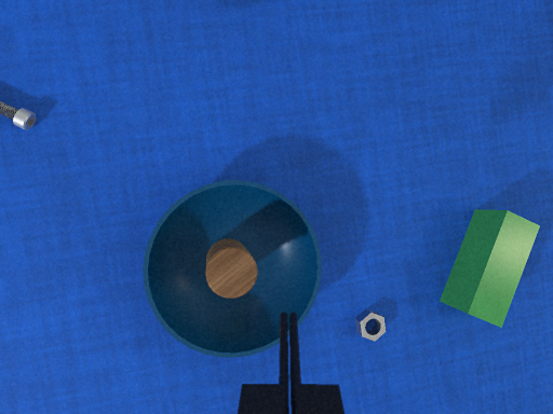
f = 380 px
Is the cylinder at (230, 268) left or right of the gripper, and by how much?
A) 3.3 centimetres left B) 3.3 centimetres right
A

Is the bowl at (273, 253) left or right of the gripper, and by how much?
1.0 centimetres left

Is the block at (489, 264) left or right of the gripper, and by how much?
A) 14.7 centimetres right B) 14.7 centimetres left
A

Is the nut at (375, 330) left or right of the gripper, and by how much?
A) 6.8 centimetres right B) 6.8 centimetres left
A

Is the bolt at (18, 115) left or right of the gripper, and by how much?
A) 17.0 centimetres right B) 17.0 centimetres left
B

Is the spot at (11, 378) left or right of the gripper, and by how much?
A) 18.3 centimetres right B) 18.3 centimetres left
B

distance camera the cylinder at (230, 268)
A) 4.8 centimetres B) 10.3 centimetres C) 47.6 centimetres D) 22.1 centimetres
D

Teleop question: on the wrist feed, do I drive up or down to aim at the spot at (211, 171)?
A) down B) up
B

